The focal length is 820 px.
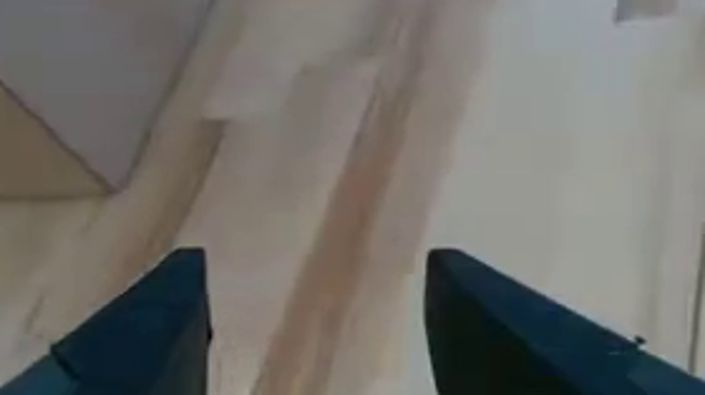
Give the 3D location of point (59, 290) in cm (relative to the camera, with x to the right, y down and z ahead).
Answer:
(-13.3, 4.2, 35.8)

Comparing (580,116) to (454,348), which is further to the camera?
(580,116)

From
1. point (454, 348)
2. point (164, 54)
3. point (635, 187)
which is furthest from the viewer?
point (164, 54)

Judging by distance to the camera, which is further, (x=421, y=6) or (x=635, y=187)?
(x=421, y=6)

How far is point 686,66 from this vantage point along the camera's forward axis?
0.29 metres

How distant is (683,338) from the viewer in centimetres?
24.2

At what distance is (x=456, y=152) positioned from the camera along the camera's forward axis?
31.0 centimetres

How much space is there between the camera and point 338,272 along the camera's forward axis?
301 mm

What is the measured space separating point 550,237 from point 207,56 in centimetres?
21.0

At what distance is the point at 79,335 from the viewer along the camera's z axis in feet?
0.25

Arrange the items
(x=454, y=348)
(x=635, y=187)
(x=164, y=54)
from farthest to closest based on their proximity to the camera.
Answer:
(x=164, y=54) → (x=635, y=187) → (x=454, y=348)

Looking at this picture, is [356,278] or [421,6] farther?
[421,6]

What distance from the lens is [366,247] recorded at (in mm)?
302

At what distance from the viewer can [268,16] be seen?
1.338 ft

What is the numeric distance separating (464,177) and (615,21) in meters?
0.08

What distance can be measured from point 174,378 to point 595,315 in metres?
0.20

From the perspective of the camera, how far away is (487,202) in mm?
292

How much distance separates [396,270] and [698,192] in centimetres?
9.8

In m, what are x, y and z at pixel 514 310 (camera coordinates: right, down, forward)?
(0.016, 0.012, 0.088)

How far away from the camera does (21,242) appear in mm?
390

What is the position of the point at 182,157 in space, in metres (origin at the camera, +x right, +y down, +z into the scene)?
(-0.080, -0.019, 0.374)

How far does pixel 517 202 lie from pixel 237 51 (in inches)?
6.98

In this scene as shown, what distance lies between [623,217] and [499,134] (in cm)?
5.7
